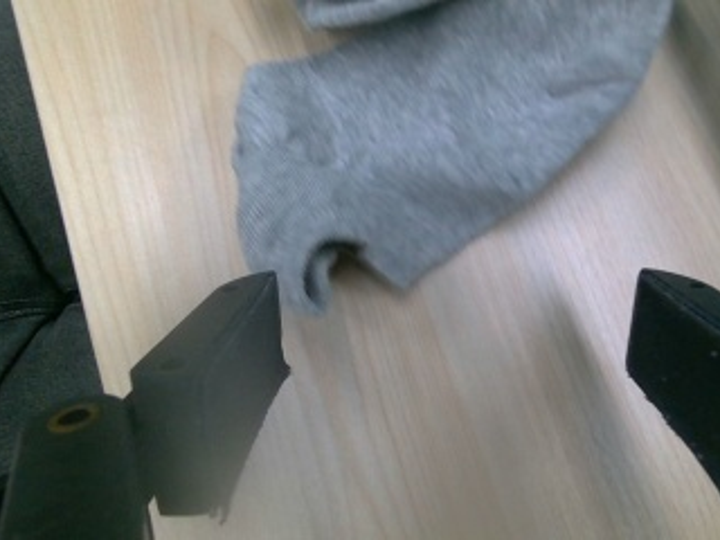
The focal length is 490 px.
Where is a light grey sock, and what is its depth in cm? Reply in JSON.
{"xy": [408, 129], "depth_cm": 14.4}
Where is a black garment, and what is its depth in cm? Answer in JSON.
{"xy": [14, 347], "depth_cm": 27.5}
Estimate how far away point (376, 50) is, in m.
0.15
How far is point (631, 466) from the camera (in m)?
0.14
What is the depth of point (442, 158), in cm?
14.0
